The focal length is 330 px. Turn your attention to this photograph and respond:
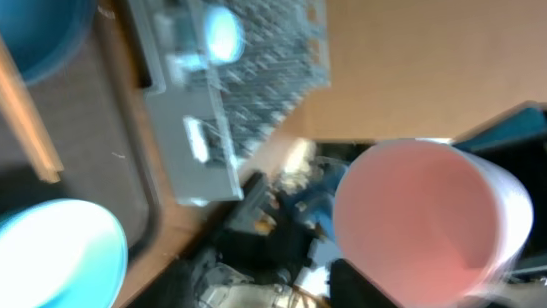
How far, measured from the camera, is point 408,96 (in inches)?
32.85

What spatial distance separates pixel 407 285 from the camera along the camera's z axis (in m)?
0.127

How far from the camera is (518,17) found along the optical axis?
0.691m

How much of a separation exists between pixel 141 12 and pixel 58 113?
5.10 inches

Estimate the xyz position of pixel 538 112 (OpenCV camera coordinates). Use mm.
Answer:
(160, -25, 204)

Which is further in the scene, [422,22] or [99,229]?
[422,22]

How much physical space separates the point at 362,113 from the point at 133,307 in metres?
0.889

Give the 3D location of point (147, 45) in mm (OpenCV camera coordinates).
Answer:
(-134, -115, 339)

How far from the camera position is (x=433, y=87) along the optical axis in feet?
2.637

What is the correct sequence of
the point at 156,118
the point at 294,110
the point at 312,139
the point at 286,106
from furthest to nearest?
the point at 312,139 > the point at 294,110 > the point at 286,106 > the point at 156,118

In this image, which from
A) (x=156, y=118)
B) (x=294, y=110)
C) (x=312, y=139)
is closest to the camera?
(x=156, y=118)

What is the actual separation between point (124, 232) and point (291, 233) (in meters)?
0.216

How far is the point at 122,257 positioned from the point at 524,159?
320mm

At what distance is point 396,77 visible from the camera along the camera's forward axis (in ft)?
2.714

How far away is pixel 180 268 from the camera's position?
0.275ft

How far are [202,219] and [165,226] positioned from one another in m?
0.085

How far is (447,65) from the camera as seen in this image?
0.774 meters

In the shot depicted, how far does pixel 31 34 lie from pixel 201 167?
0.214 m

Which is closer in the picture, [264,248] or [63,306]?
[63,306]

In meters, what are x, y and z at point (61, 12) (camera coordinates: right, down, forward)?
(-0.162, -0.108, 0.240)

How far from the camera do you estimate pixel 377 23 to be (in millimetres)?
791

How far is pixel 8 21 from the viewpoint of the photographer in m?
0.232

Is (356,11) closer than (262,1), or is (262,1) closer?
(262,1)
